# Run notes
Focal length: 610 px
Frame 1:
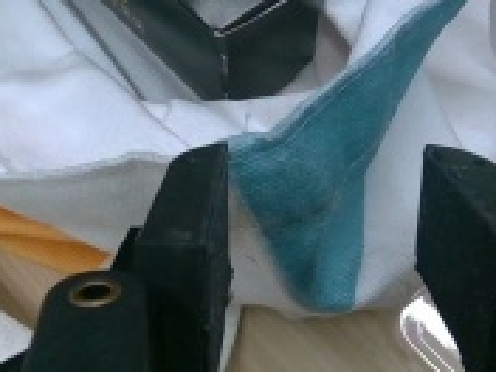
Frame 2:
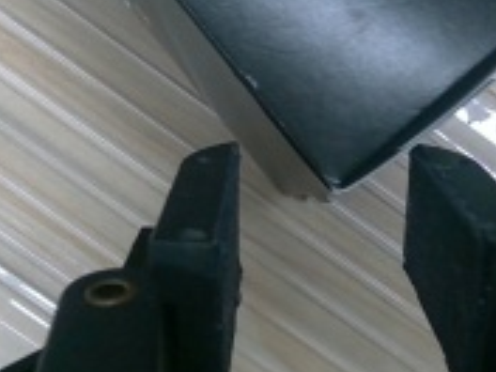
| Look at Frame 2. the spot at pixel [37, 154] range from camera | 14.8 centimetres |
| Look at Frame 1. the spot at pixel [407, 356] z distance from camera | 19.8 centimetres |
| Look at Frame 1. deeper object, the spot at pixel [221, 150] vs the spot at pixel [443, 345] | the spot at pixel [443, 345] |
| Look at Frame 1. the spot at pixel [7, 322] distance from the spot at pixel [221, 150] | 10.1 centimetres |
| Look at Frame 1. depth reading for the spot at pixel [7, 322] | 17.7 centimetres |
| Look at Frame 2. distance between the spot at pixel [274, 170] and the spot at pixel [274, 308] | 3.9 centimetres |
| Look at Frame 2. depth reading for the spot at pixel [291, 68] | 9.7 centimetres |
